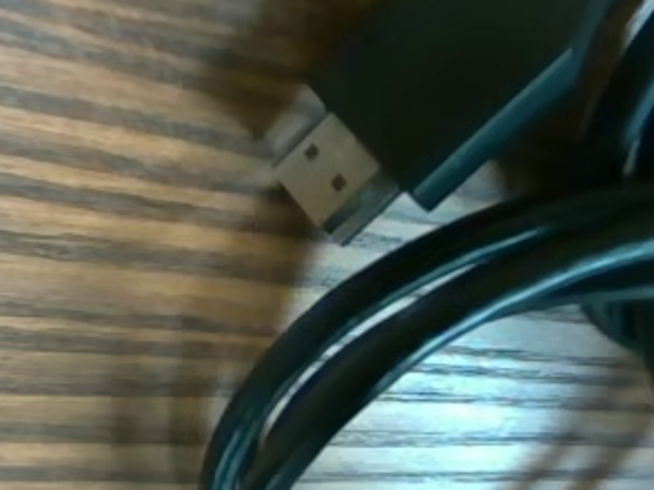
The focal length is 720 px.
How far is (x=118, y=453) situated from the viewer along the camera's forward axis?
0.102 m

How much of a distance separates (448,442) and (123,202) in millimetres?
72

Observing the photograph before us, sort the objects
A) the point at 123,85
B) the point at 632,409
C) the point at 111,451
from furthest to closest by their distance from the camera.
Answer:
the point at 632,409, the point at 111,451, the point at 123,85

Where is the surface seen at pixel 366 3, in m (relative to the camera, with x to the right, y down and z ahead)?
(0.004, -0.028, 0.086)

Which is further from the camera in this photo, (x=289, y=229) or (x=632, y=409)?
(x=632, y=409)

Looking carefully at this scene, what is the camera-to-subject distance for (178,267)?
0.092 m

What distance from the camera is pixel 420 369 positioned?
0.115m

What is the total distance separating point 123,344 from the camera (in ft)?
0.311

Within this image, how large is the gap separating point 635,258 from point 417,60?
0.031 m

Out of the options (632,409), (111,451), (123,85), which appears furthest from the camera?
(632,409)

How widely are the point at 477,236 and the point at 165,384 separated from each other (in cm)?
4.8

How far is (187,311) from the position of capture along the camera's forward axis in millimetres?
96

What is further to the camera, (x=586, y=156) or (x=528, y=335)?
(x=528, y=335)

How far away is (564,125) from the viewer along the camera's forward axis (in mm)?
102

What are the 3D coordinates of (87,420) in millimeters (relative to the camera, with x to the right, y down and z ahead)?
(-34, 25, 98)

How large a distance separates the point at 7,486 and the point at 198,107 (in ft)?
0.203

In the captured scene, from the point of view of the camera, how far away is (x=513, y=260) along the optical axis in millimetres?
80

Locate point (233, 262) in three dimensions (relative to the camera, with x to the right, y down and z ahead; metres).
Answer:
(-0.013, 0.002, 0.095)

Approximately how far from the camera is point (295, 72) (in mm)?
87

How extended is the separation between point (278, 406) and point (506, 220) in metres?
0.038

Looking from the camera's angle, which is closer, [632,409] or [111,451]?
[111,451]

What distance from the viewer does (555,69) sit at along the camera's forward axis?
0.073m

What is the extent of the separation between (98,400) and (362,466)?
47 mm
